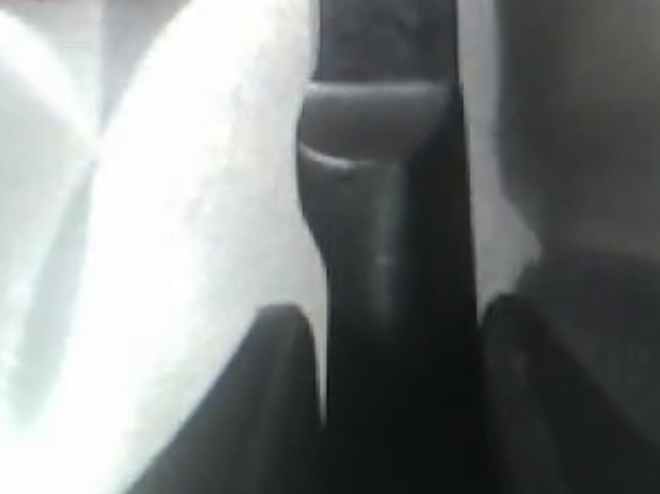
Depth order question: does the spot at pixel column 650, row 133 come after the spot at pixel column 451, row 362 going away from the camera? (Y/N)
Answer:
Y.
what is distance of the spot at pixel column 190, row 378 to the camera
Report lengths in inches.
Answer:
It's 6.6 inches away.
Could you check if the spot at pixel column 440, row 89 is closer to the camera than 6 inches? (Y/N)
Answer:
Y.
